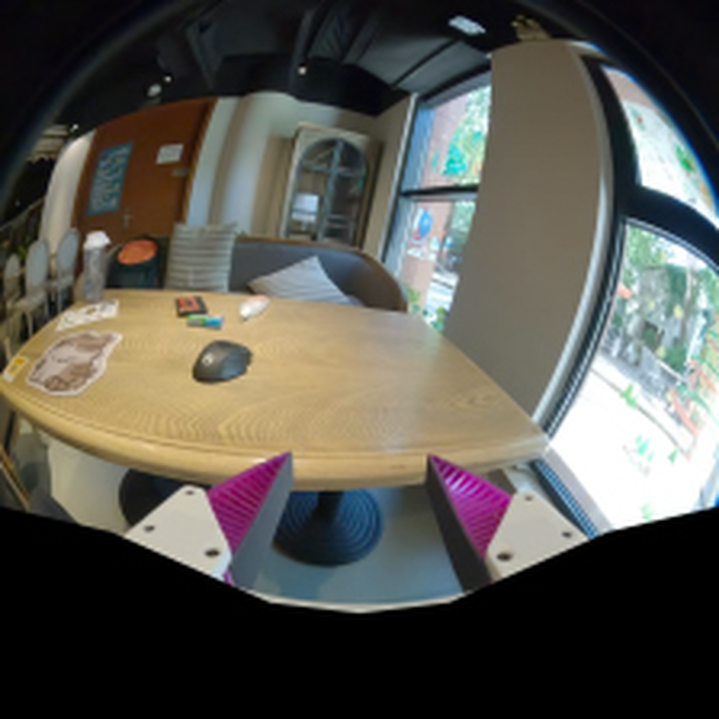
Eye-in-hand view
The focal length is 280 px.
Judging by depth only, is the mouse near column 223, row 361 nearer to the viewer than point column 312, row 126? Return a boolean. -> true
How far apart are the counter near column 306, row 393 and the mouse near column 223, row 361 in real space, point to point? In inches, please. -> 5.6 in
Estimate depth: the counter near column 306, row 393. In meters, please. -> 0.425 m
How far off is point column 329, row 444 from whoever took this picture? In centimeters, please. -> 33.3 cm
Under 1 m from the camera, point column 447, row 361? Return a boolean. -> true
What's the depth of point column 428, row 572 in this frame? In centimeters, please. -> 79.1 cm
